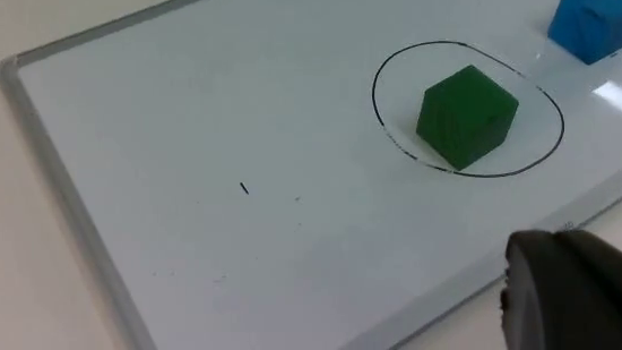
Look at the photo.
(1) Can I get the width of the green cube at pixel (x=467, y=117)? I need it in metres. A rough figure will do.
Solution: about 0.07 m
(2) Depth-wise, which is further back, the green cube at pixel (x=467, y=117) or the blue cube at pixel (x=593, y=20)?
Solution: the blue cube
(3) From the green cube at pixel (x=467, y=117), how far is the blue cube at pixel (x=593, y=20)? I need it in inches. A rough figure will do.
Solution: about 7 in
